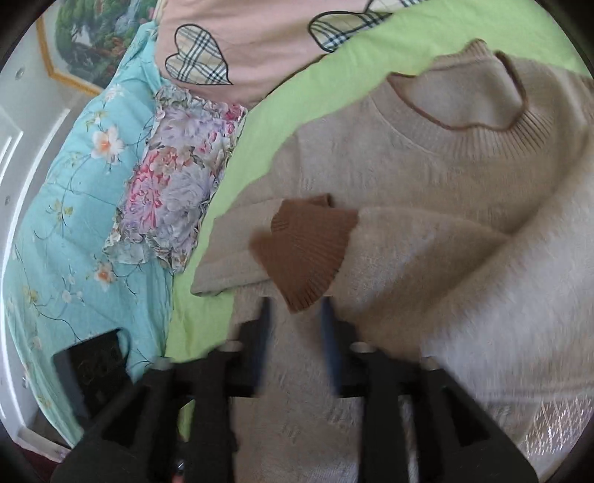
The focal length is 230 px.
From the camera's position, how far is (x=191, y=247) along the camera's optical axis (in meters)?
0.520

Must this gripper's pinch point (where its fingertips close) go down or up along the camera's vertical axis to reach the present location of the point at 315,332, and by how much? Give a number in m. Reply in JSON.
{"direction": "down", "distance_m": 0.033}

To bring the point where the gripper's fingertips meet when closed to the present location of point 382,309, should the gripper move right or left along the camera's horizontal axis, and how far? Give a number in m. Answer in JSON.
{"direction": "right", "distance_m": 0.053}

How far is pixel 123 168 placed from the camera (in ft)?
1.438

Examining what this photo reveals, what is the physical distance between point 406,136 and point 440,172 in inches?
1.68

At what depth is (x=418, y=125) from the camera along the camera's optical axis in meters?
0.143

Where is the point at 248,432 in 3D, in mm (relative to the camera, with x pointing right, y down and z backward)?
(-51, 202, -189)

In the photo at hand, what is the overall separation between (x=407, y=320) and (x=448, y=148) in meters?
0.124

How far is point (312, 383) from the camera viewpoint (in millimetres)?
163

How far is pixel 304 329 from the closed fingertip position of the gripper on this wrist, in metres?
0.069

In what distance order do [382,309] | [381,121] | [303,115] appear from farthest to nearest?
[303,115], [381,121], [382,309]

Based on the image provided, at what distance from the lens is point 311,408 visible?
0.153 meters

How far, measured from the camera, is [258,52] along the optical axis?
29.8cm

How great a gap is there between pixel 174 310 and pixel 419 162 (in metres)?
0.556

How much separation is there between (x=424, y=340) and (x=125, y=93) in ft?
2.405

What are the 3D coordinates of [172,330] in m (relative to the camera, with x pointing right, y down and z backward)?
(-0.293, 0.197, -0.470)

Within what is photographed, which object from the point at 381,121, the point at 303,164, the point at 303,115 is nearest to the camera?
the point at 381,121

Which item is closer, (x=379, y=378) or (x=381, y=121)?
(x=379, y=378)

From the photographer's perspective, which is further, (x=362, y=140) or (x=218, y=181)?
(x=218, y=181)

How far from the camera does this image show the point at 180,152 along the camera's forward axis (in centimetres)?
45.4

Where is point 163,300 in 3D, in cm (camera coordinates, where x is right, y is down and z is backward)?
(-32.2, 13.0, -49.1)

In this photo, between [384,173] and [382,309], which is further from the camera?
[384,173]

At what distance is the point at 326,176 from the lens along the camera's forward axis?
215 mm

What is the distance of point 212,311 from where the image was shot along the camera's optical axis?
351 millimetres

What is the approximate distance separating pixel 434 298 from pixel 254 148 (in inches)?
15.01

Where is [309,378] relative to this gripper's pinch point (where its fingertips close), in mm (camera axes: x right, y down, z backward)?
(10, 71, -38)

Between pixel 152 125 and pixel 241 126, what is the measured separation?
24.7cm
